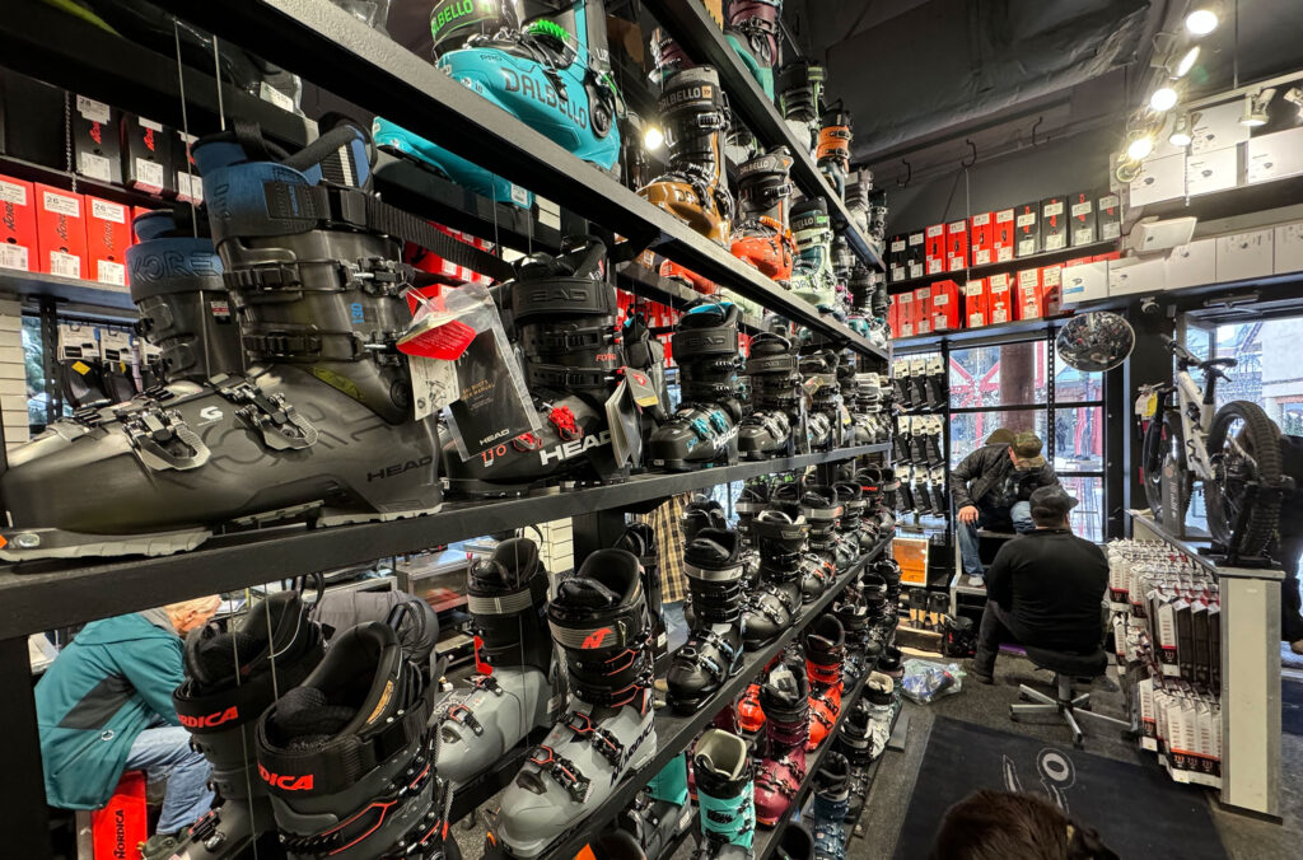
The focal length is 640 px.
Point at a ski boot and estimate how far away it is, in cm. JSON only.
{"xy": [555, 379], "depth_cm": 88.4}
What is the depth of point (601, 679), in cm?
91.5
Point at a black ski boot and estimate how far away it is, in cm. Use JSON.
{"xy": [505, 658], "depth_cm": 99.7}
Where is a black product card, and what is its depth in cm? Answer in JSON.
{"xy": [486, 397], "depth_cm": 77.0}
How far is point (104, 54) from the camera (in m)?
0.59
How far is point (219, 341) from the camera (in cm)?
69.9
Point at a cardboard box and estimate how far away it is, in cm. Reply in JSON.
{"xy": [60, 232], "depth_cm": 141.2}
